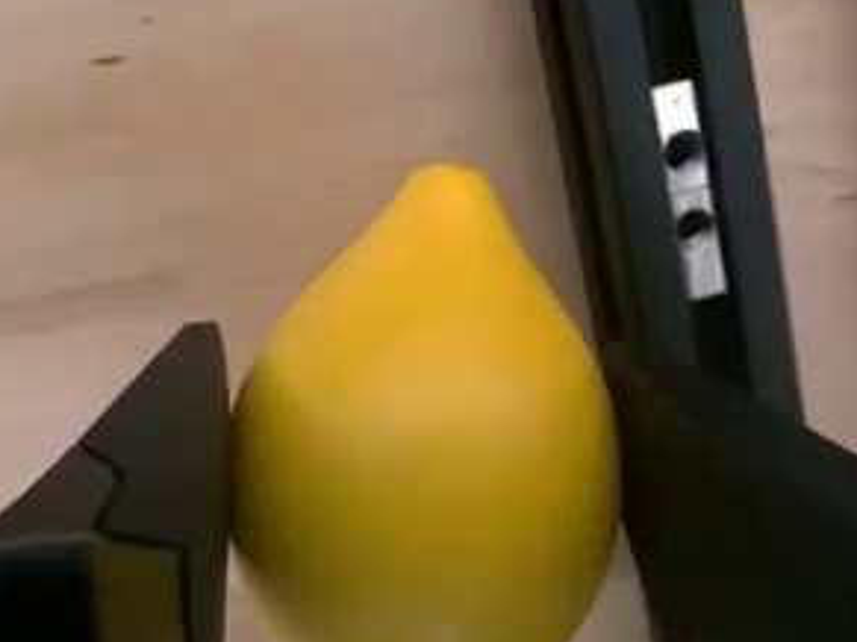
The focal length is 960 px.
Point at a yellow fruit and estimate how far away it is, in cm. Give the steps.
Pixel: (422, 407)
Endpoints: (246, 570), (591, 355)
Size in pixels = √((591 − 246)² + (570 − 355)²) = 407 px
True size ≈ 4.3 cm
Depth = focal length × true size ÷ size in pixels = 960 × 4.3 ÷ 407 = 10.1 cm
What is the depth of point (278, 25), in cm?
12.8
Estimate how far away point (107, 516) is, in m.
0.065
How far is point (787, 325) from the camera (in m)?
0.126
